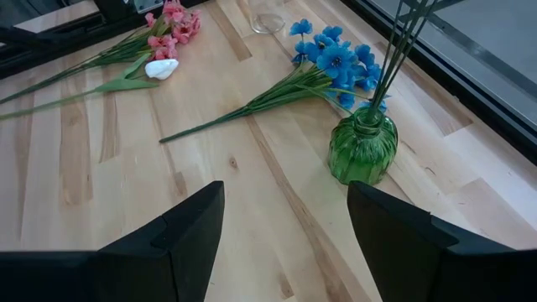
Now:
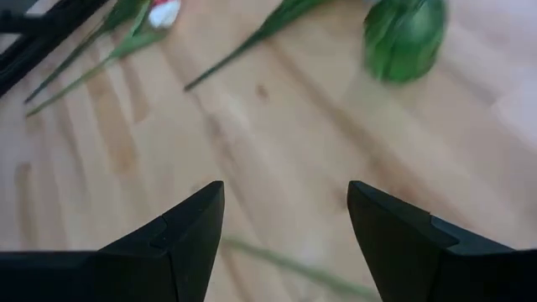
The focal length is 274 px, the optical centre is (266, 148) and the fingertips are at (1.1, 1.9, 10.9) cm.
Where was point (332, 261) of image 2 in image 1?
out of view
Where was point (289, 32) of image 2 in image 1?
[269, 116]
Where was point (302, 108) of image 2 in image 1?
[265, 188]
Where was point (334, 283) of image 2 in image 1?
out of view
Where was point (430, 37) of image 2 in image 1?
[381, 158]
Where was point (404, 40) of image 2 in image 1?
[361, 156]
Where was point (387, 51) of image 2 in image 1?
[347, 159]
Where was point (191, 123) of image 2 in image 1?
[157, 177]
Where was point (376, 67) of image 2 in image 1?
[335, 170]
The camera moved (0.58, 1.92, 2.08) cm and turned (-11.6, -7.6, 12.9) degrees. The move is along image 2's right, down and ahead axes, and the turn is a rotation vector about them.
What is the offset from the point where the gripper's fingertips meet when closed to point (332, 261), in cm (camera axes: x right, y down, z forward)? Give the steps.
In image 1: out of view, so can't triangulate
Estimated depth ≈ 22.6 cm
Right of the camera = (x - centre x) × depth / focal length = (332 - 266) × 22.6 / 274 = 5.4 cm
Down from the camera = (y - centre y) × depth / focal length = (261 - 148) × 22.6 / 274 = 9.3 cm
From the fingertips = (right, down, depth) - fingertips = (5.4, 9.3, 22.6) - (1.1, 1.9, 10.9) = (4.3, 7.4, 11.7) cm
Between the fingers? no
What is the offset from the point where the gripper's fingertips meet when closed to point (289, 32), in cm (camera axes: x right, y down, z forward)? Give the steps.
In image 1: (269, 116)
Lens distortion: small, but there's too little parallax to triangulate reliably
Estimated depth ≈ 31.5 cm
Right of the camera = (x - centre x) × depth / focal length = (289 - 266) × 31.5 / 274 = 2.6 cm
Down from the camera = (y - centre y) × depth / focal length = (32 - 148) × 31.5 / 274 = -13.3 cm
From the fingertips = (right, down, depth) - fingertips = (2.6, -13.3, 31.5) - (1.1, 1.9, 10.9) = (1.5, -15.2, 20.6) cm
Between the fingers? no
